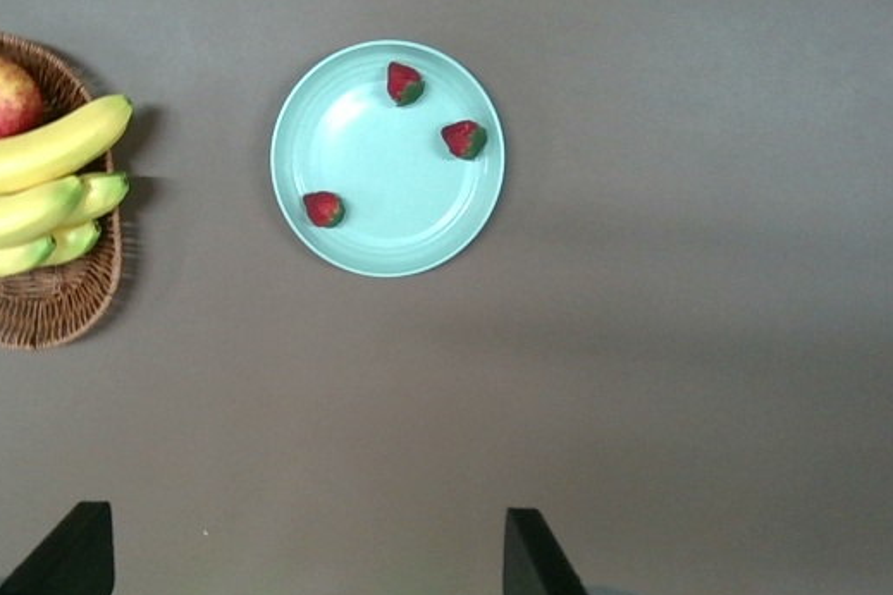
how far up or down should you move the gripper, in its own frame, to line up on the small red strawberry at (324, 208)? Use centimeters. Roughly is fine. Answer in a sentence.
The gripper's vertical error to the small red strawberry at (324, 208), expressed in its own frame, is 10 cm up.
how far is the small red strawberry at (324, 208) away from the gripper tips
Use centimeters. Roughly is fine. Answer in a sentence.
The gap between the jaw tips and the small red strawberry at (324, 208) is about 43 cm.
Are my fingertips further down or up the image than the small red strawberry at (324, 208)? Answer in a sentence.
The fingertips are further down in the image.
